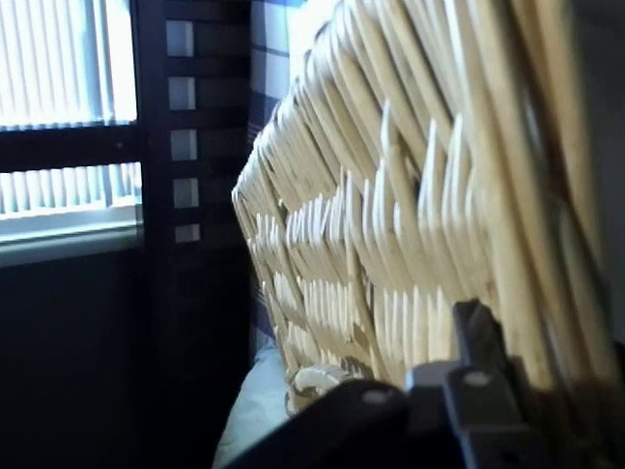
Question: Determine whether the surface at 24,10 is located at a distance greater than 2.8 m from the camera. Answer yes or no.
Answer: no

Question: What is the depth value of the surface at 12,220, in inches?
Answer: about 56.3 in

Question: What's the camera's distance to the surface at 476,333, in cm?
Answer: about 14.5 cm

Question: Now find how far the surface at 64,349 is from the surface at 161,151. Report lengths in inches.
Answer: about 18.2 in

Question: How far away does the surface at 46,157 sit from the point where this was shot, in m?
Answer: about 1.362 m

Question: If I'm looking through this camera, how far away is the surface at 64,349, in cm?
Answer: about 151.6 cm

